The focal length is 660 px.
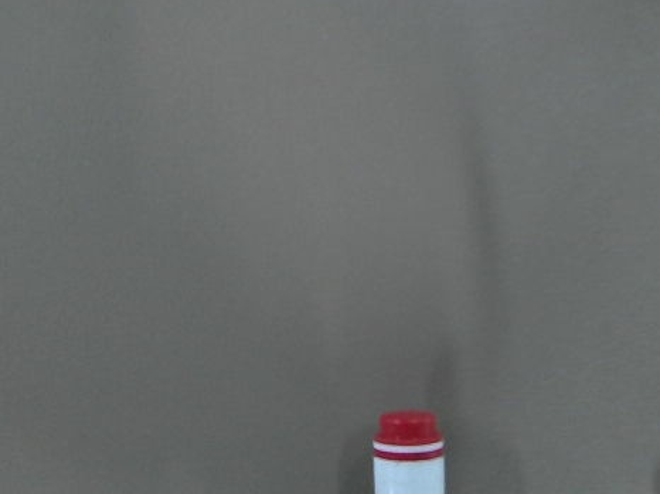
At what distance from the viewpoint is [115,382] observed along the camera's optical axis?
0.16m

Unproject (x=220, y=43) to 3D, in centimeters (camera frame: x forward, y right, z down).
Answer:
(16.8, -2.8, -5.2)

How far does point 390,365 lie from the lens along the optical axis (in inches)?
6.25

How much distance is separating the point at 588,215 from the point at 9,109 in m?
0.15

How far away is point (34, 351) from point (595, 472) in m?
0.14

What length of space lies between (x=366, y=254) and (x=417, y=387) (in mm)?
34

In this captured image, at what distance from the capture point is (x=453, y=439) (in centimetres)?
15.6

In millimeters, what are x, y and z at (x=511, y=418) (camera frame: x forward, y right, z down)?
(156, 43, 40)

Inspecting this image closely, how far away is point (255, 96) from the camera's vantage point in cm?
16.6

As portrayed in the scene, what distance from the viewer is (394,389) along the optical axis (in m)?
0.16

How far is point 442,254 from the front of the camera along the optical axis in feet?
0.52

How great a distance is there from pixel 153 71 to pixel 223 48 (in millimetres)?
19

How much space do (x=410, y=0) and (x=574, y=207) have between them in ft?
0.22

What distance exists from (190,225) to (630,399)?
114mm

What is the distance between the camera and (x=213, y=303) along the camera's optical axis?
0.535 ft

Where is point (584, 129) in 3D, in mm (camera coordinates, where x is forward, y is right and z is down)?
(159, 63, -29)

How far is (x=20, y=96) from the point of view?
17.1 cm

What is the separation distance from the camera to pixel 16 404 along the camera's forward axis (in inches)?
6.50
